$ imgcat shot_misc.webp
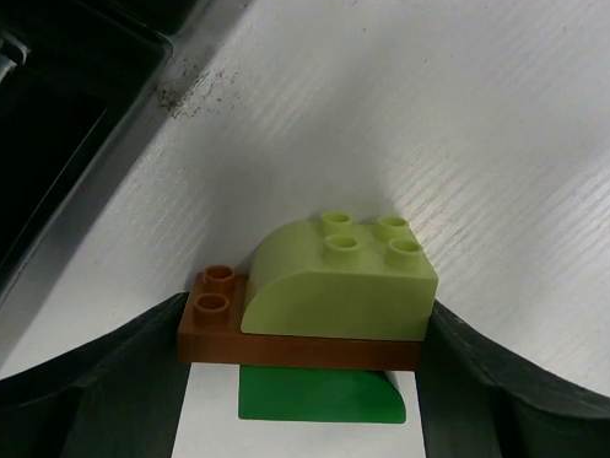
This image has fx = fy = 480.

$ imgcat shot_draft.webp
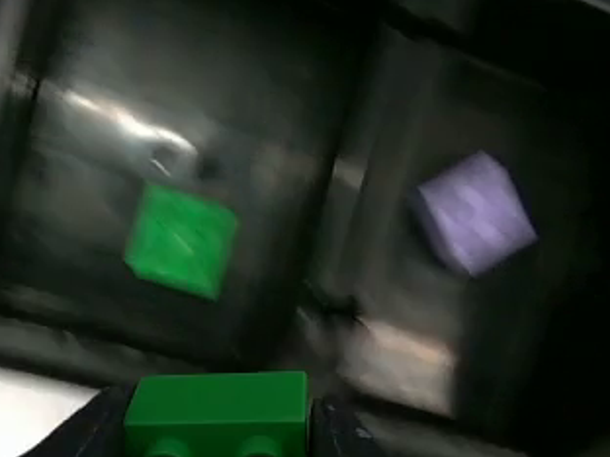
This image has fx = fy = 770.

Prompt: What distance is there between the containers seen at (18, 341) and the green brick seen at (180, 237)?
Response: ~2.7 in

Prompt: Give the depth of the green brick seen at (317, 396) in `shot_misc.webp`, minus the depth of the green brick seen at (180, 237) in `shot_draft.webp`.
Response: -5.9 in

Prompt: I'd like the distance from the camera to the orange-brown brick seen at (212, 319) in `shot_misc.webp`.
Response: ~4.7 in

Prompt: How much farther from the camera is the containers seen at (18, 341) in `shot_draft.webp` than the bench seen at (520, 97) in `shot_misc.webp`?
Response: 4.9 in

